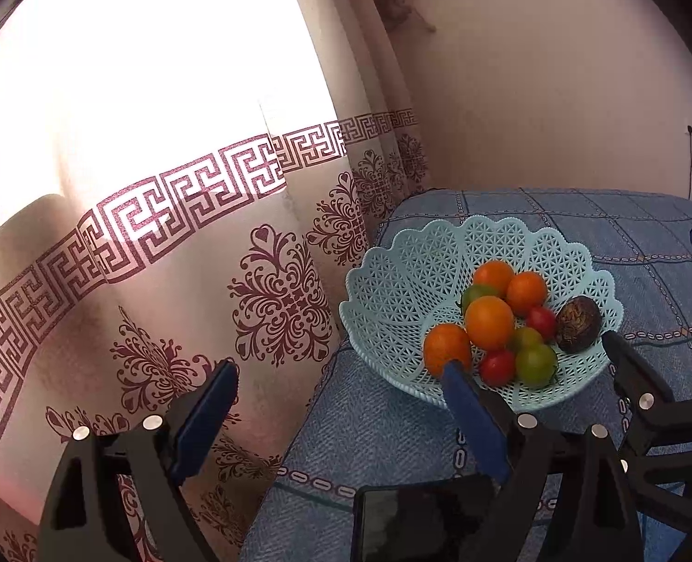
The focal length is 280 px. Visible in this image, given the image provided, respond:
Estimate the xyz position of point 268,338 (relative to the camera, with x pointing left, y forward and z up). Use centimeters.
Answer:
(6.8, 24.1, -5.1)

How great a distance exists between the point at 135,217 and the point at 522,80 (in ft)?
4.03

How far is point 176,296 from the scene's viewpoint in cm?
15.5

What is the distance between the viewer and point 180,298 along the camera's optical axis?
0.16 metres

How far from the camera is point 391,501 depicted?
0.12 metres

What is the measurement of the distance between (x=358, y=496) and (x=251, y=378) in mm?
127

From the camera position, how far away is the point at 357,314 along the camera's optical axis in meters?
0.21

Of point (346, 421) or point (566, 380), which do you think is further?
point (346, 421)

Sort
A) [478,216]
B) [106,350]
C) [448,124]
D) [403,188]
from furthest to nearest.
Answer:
[448,124], [403,188], [478,216], [106,350]

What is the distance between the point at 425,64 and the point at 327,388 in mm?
1147

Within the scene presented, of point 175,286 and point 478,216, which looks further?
point 478,216

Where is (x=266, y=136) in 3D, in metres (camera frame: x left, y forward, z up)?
(0.064, 0.204, 0.117)

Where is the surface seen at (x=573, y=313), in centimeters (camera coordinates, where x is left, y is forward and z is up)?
(-15.3, 14.5, -2.1)

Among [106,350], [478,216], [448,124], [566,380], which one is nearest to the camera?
[566,380]

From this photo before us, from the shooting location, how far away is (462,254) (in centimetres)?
27.2

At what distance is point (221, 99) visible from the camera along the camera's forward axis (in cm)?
17.3

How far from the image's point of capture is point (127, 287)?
13.6 cm

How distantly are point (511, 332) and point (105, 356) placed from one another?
308mm

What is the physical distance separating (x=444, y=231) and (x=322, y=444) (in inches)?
8.86

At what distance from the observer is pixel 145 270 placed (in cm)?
13.7

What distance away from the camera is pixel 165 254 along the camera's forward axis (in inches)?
5.78

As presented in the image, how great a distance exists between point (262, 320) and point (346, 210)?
19.5 centimetres

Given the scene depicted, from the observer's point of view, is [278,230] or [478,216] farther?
[478,216]
